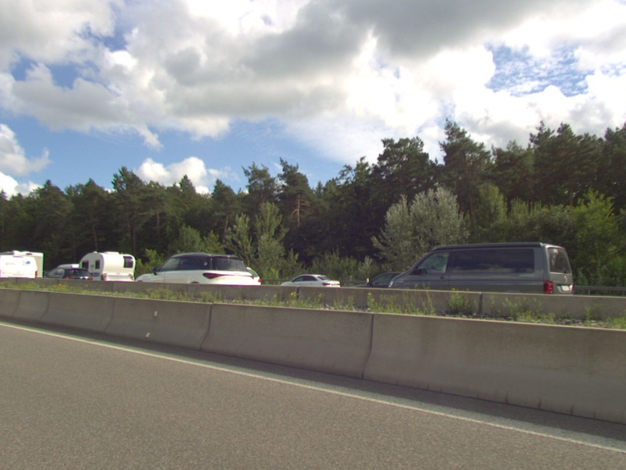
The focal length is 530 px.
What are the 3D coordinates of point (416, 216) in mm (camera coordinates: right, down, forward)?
(7696, -1344, 38930)

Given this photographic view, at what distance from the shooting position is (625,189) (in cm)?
5432

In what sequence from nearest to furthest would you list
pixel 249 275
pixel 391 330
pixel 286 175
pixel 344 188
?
pixel 391 330 < pixel 249 275 < pixel 344 188 < pixel 286 175

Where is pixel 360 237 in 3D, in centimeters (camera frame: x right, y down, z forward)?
(584, 30, 6493)

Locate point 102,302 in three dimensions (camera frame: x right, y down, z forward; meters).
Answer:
(-4.75, 1.48, 11.86)

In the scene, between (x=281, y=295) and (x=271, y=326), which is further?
(x=281, y=295)

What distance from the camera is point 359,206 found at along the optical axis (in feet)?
208

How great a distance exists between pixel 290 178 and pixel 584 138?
37291 millimetres

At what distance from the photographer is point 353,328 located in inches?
277

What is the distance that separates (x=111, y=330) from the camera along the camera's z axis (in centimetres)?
1119

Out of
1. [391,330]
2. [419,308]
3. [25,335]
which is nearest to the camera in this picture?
[391,330]

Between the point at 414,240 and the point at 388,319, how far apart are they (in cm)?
3247

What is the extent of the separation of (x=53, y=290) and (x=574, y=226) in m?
29.2

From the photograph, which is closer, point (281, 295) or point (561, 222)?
point (281, 295)

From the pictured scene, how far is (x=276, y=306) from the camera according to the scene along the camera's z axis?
9052mm

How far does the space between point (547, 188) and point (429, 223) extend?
82.8 feet

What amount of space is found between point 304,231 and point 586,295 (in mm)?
64170

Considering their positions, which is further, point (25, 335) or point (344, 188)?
point (344, 188)

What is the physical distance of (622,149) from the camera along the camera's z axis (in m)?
50.2

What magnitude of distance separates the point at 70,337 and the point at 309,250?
64.2 metres

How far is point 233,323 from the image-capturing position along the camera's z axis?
869cm

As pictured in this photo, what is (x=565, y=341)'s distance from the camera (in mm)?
5257

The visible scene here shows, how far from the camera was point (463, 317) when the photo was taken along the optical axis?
6.95m
